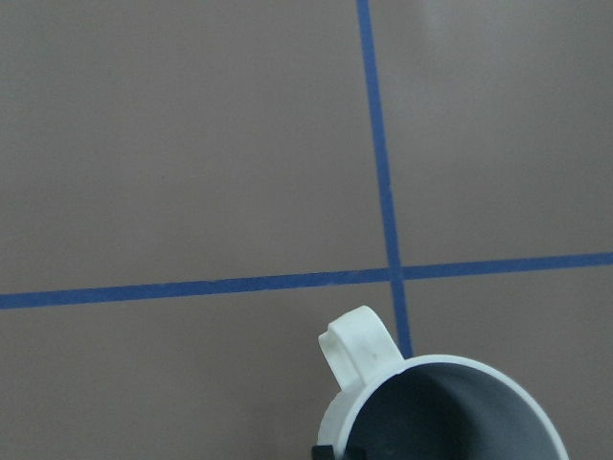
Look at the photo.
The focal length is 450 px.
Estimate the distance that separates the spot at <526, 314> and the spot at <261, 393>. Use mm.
205 millimetres
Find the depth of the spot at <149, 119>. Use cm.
33.1 centimetres
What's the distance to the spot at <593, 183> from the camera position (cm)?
36.3 centimetres
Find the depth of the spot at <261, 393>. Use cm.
30.6 centimetres
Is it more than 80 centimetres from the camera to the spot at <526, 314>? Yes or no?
no
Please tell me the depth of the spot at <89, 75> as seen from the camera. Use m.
0.332 metres
